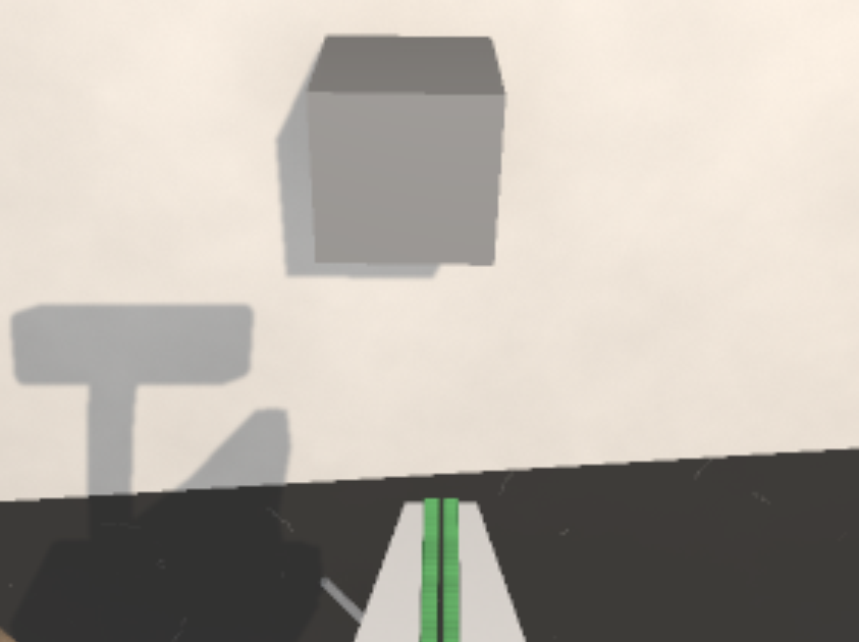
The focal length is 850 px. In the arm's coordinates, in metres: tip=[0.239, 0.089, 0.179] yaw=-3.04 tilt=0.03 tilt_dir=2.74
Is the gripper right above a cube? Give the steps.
Cube: at (405, 151)
Going straight down, the gripper lands at: (433, 196)
Gap right in the image ≈ -0.007 m
Gap up in the image ≈ 0.014 m
Image right, in the arm's axes = (cos(yaw), sin(yaw)) = (cos(-3.04), sin(-3.04)) = (-0.995, -0.101)
Image up, in the arm's axes = (-sin(yaw), cos(yaw)) = (0.101, -0.995)
Move = gap right × image right + gap up × image up = -0.007 × (-0.995, -0.101) + 0.014 × (0.101, -0.995) = (0.008, -0.013) m
New position = tip + move = (0.239, 0.089) + (0.008, -0.013) = (0.247, 0.076) m
Distance to move = √(0.008² + (-0.013)²) = 0.015 m
Lined up (within 0.02 m)? 0.015 < 0.02, so yes
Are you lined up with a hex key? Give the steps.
Hex key: at (343, 600)
Going straight down, the gripper lands at: (433, 196)
Gap right in the image ≈ -0.041 m
Gap up in the image ≈ -0.228 m
Image right, in the arm's axes = (cos(yaw), sin(yaw)) = (cos(-3.04), sin(-3.04)) = (-0.995, -0.101)
Image up, in the arm's axes = (-sin(yaw), cos(yaw)) = (0.101, -0.995)
Move = gap right × image right + gap up × image up = -0.041 × (-0.995, -0.101) + (-0.228) × (0.101, -0.995) = (0.018, 0.231) m
New position = tip + move = (0.239, 0.089) + (0.018, 0.231) = (0.257, 0.320) m
Distance to move = √(0.018² + 0.231²) = 0.232 m
Lined up (within 0.02 m)? 0.232 ≥ 0.02, so no
